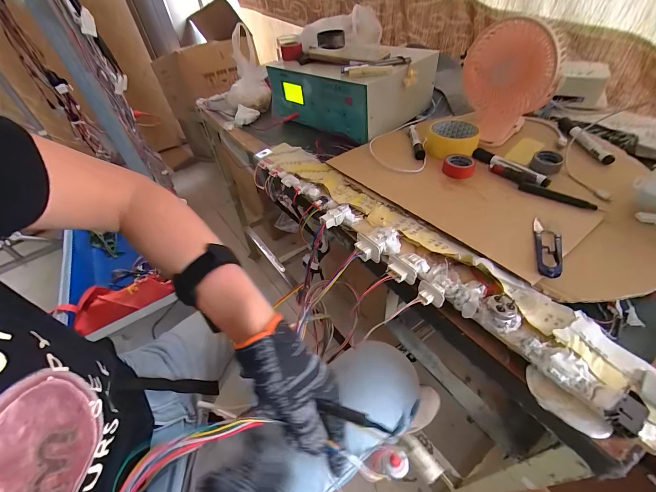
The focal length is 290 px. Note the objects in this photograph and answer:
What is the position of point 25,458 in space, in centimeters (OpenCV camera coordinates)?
(-17.8, 12.5, 16.9)

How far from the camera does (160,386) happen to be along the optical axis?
0.402 m

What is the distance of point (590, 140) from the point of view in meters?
0.493

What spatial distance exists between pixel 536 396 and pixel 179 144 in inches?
102.82

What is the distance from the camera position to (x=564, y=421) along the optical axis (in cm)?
25.8

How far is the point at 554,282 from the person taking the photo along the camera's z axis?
0.317 metres

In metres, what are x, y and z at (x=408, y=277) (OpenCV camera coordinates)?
(0.094, 0.037, 0.337)

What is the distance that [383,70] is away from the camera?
1.735 feet

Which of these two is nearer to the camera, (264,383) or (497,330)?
(264,383)

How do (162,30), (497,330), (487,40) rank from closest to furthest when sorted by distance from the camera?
(497,330)
(487,40)
(162,30)

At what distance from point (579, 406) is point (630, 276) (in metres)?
0.174

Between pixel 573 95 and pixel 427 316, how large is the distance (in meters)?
0.567

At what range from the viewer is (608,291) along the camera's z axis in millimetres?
311

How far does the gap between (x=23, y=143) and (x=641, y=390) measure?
54.3cm

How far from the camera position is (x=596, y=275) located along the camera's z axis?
1.072ft

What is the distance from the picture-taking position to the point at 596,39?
65.9 cm

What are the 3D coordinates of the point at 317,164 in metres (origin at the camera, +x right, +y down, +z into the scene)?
(-0.020, -0.157, 0.555)

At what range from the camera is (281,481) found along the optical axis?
0.288m

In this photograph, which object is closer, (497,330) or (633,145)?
(497,330)

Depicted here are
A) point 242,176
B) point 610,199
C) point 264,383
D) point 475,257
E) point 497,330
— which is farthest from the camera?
point 242,176

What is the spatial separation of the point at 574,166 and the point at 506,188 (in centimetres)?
14.8

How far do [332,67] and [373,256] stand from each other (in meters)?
0.461
